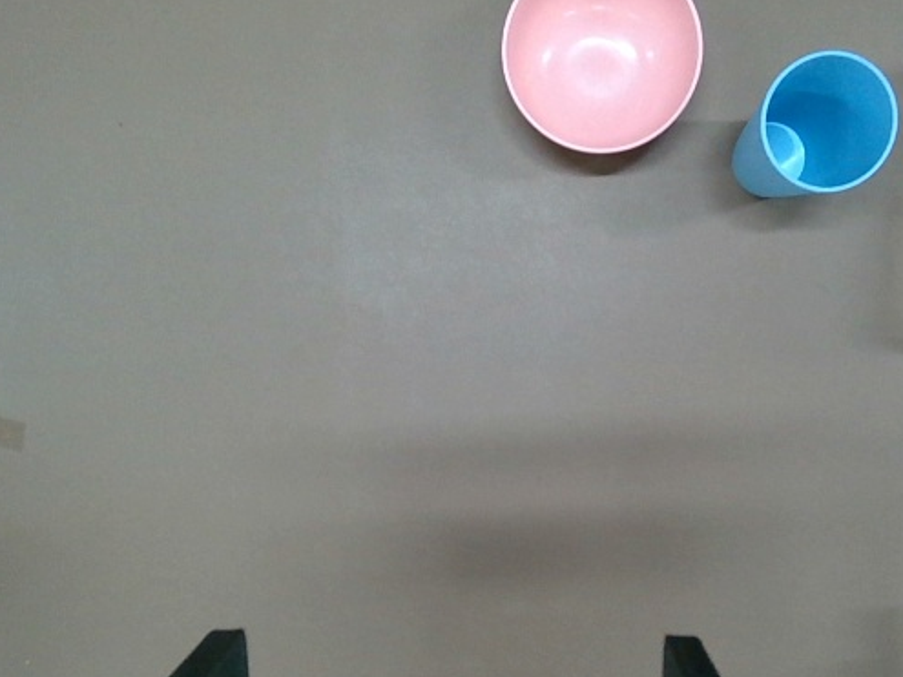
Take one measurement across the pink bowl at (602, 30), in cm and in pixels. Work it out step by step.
Physical size ≈ 13.5 cm
Opposite edges: (502, 52), (701, 52)
Size in the image = 701 - 502 = 199 px
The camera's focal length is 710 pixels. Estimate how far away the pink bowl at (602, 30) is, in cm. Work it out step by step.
Distance from the camera = focal length × physical size / size in the image = 710 × 13.5 / 199 = 48.2 cm
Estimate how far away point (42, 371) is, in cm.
55.9
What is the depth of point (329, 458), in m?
0.563
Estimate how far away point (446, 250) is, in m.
0.544
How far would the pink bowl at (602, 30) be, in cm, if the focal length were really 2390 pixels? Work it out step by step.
Distance from the camera = focal length × physical size / size in the image = 2390 × 13.5 / 199 = 162.1 cm
